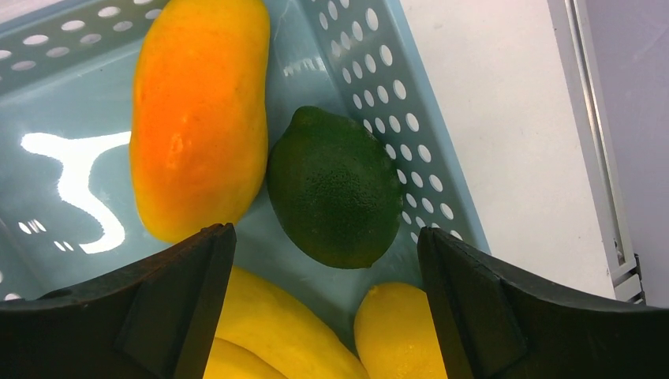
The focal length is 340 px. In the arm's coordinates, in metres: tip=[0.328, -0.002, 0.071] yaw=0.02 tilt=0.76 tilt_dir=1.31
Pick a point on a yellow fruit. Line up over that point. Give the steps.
Yellow fruit: at (198, 140)
Where the gripper would land: (318, 223)
Gap right in the image ≈ -0.051 m
Gap up in the image ≈ 0.040 m
Image right, in the arm's axes = (cos(yaw), sin(yaw)) = (cos(0.02), sin(0.02)) = (1.000, 0.020)
Image up, in the arm's axes = (-sin(yaw), cos(yaw)) = (-0.020, 1.000)
Move = gap right * image right + gap up * image up = -0.051 * (1.000, 0.020) + 0.040 * (-0.020, 1.000) = (-0.052, 0.039) m
New position = tip + move = (0.328, -0.002) + (-0.052, 0.039) = (0.276, 0.037) m
Distance to move = sqrt((-0.052)^2 + 0.039^2) = 0.065 m
Lined up to begin with (within 0.02 m)? 0.065 >= 0.02, so no
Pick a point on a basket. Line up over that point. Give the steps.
Basket: at (347, 69)
Where the gripper would land: (318, 223)
Gap right in the image ≈ 0.022 m
Gap up in the image ≈ 0.076 m
Image right, in the arm's axes = (cos(yaw), sin(yaw)) = (cos(0.02), sin(0.02)) = (1.000, 0.020)
Image up, in the arm's axes = (-sin(yaw), cos(yaw)) = (-0.020, 1.000)
Move = gap right * image right + gap up * image up = 0.022 * (1.000, 0.020) + 0.076 * (-0.020, 1.000) = (0.020, 0.076) m
New position = tip + move = (0.328, -0.002) + (0.020, 0.076) = (0.348, 0.074) m
Distance to move = sqrt(0.020^2 + 0.076^2) = 0.079 m
Lined up to begin with (within 0.02 m)? 0.079 >= 0.02, so no
